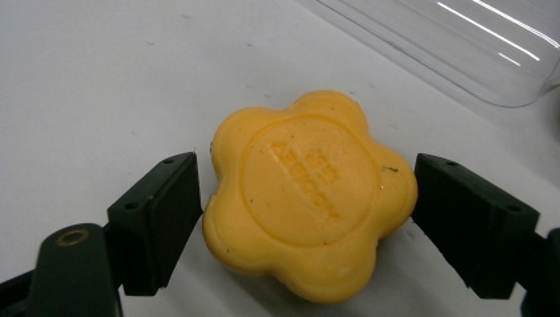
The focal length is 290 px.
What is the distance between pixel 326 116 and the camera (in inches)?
3.38

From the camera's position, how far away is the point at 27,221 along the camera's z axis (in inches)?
4.33

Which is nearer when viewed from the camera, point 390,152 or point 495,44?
point 390,152

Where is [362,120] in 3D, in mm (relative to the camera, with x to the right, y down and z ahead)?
(26, -12, 89)

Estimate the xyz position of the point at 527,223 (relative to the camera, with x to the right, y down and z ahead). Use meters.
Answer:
(0.053, 0.014, 0.061)

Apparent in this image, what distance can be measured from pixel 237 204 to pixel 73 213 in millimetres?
77

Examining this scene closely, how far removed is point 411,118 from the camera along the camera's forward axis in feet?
0.409

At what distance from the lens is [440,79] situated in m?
0.131

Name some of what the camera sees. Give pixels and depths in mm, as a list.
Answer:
- yellow flower-shaped soap (308, 194): 78 mm

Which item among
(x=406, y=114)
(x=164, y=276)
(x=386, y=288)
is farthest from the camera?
(x=406, y=114)

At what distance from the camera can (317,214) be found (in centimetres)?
7.6

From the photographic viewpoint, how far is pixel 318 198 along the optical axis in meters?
0.077

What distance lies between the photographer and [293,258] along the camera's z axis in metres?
0.074

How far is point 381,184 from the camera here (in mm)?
79

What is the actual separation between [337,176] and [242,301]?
59 millimetres

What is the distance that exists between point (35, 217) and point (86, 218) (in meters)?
0.020

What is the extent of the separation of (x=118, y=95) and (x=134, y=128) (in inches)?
0.75

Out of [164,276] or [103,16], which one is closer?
[164,276]
